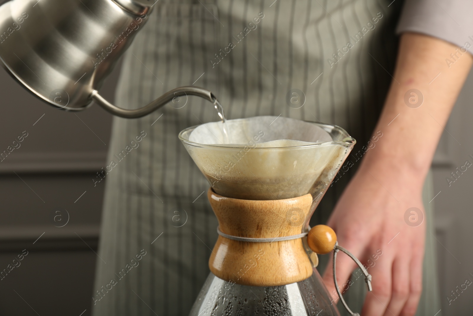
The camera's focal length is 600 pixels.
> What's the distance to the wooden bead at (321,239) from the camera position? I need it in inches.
17
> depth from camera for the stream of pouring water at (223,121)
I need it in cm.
47
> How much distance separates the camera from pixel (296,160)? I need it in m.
0.41
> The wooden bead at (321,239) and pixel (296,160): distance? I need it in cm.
7
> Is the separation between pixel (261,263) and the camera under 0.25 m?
no
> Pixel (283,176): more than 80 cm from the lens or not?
no
